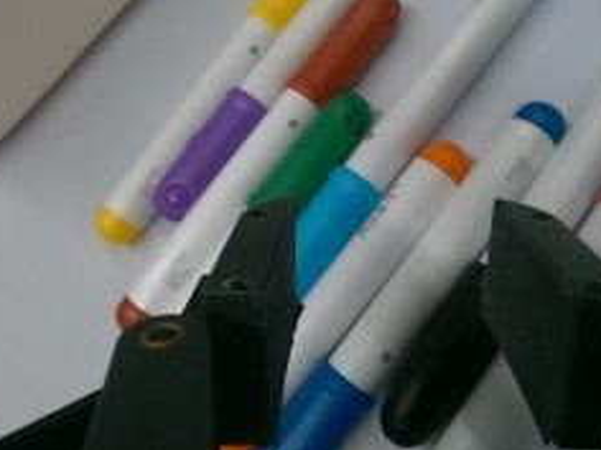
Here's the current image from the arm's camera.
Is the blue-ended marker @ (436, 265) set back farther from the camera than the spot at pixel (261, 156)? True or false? false
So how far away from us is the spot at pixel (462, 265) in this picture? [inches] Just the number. 5.5
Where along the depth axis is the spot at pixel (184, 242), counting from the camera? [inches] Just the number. 6.7
